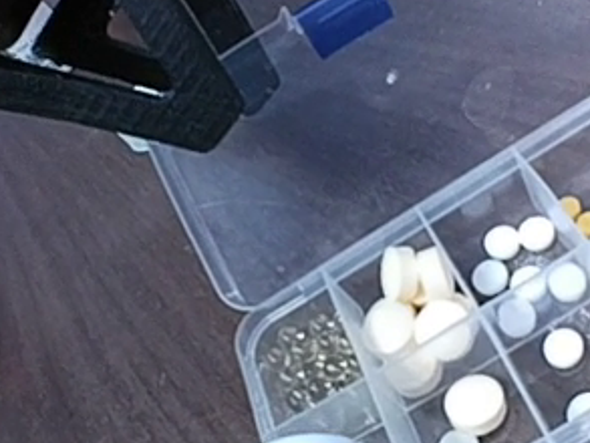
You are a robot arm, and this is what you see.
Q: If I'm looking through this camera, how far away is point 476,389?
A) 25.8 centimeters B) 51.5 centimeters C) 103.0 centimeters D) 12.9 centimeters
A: D)
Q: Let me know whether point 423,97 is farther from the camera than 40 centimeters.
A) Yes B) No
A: B)
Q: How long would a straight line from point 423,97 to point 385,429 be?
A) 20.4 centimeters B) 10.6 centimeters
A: B)
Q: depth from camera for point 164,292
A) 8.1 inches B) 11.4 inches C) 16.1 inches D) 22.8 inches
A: A)
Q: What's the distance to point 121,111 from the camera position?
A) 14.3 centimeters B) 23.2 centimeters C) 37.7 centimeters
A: A)
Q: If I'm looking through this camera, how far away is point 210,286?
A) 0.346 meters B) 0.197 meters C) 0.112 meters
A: B)
